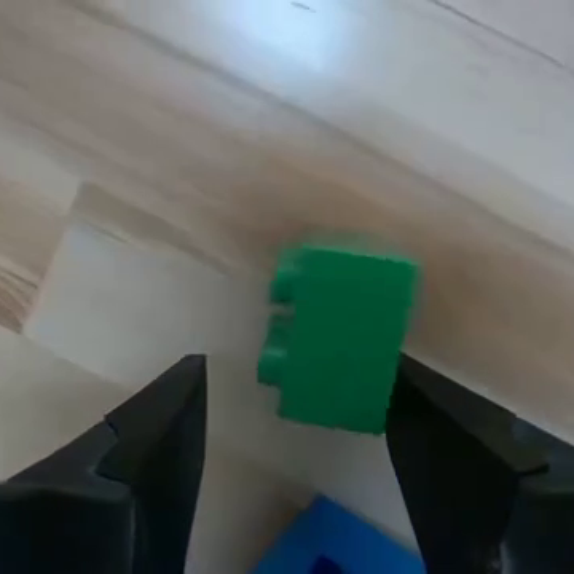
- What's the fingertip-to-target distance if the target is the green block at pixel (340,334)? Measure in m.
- Close to 0.028 meters.
